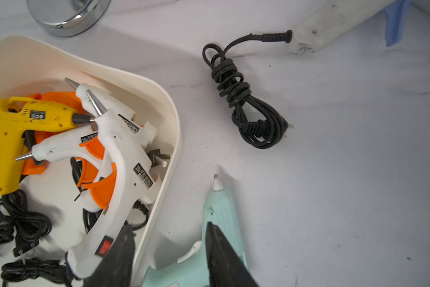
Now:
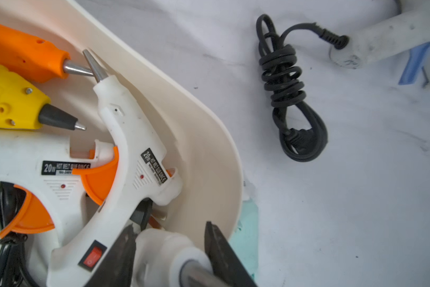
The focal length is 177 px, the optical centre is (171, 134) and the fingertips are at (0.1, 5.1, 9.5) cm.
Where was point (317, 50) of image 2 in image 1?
[273, 49]
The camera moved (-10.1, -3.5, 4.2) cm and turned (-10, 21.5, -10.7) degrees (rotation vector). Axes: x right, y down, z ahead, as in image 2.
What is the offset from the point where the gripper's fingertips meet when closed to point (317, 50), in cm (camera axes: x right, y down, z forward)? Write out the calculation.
Same point in image 1: (273, 49)
Lens distortion: small
Without the rotation = (273, 49) rotated by (10, -21.5, 10.7) degrees = (218, 38)
Disparity in x = 218 - 317 = -99 px
Pixels from centre = 218 - 171 = 47 px
Depth = (focal length * move right - pixels from centre * move ahead) / disparity = (177 * (-10.1) - 47 * 4.2) / (-99) = (-1787.7 - 197.4) / (-99) = -1985.1 / (-99) = 20.1 cm
Right of the camera ~ 16.7 cm
Down from the camera ~ -8.9 cm
From the fingertips = (right, down, depth) - fingertips = (16.7, -8.9, 20.1) - (0.1, 5.1, 9.5) = (16.6, -14.0, 10.6) cm
Between the fingers? no
